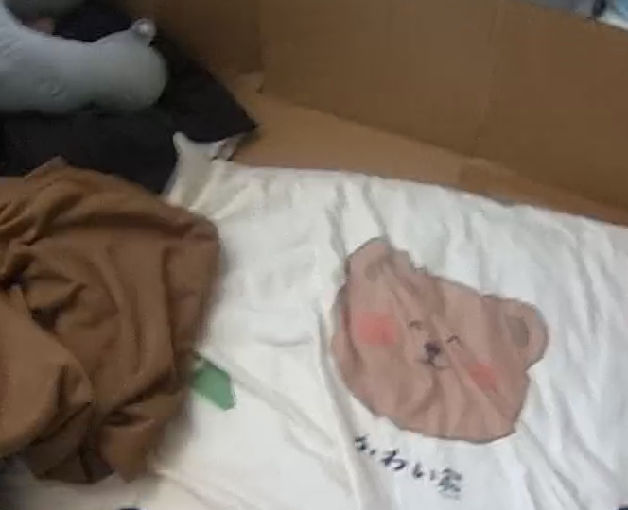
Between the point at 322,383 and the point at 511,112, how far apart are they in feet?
1.276

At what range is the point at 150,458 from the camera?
555mm

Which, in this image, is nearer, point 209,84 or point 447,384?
point 447,384

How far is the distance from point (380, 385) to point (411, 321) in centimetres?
7.6

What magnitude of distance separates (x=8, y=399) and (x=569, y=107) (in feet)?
2.043

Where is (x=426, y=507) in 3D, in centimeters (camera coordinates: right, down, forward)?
(8.8, 20.2, 52.4)

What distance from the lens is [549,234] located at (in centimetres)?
72.0

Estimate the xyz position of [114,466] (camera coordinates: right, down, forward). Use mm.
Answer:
(-161, 164, 519)

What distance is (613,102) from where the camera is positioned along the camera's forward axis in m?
0.683

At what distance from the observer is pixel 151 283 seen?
61.8 centimetres

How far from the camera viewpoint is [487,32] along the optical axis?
711 millimetres

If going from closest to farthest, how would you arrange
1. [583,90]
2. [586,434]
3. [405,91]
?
[586,434]
[583,90]
[405,91]

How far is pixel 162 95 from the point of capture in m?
0.810

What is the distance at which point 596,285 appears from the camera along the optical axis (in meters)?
0.672

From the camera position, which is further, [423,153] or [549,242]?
[423,153]

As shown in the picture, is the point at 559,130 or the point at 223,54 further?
the point at 223,54

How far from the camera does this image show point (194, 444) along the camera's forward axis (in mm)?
568

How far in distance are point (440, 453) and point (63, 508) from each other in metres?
0.321

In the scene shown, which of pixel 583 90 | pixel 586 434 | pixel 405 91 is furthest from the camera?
pixel 405 91

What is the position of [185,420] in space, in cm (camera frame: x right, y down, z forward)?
(-11.3, 14.2, 58.3)

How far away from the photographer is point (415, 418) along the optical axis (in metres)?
0.577

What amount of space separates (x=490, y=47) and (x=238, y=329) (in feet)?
1.323

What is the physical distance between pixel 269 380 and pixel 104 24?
1.662ft
